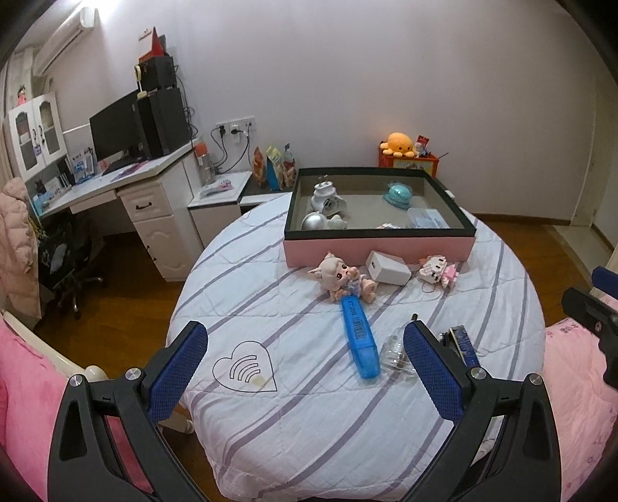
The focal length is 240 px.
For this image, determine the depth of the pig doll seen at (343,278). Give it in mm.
The pig doll seen at (343,278) sits about 277 millimetres away.
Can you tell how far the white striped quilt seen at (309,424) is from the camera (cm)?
Around 17.2 centimetres.
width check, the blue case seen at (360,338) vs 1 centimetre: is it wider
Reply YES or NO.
YES
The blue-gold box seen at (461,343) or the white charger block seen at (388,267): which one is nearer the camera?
Pretty sure it's the blue-gold box.
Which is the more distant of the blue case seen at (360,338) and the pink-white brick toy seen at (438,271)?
That would be the pink-white brick toy.
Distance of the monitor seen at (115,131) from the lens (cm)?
It's about 102.2 centimetres away.
